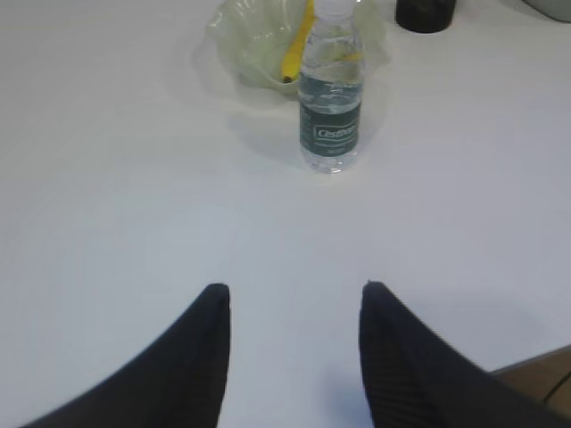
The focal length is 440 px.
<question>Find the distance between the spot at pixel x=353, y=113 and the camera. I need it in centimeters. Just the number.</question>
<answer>39.8</answer>
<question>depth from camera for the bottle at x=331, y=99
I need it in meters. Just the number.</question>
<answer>0.380</answer>
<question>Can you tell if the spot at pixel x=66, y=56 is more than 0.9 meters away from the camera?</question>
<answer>no</answer>
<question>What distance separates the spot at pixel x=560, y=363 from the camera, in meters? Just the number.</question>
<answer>0.337</answer>
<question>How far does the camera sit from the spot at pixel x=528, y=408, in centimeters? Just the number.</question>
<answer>6.5</answer>
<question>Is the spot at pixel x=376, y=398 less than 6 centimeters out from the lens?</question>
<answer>no</answer>
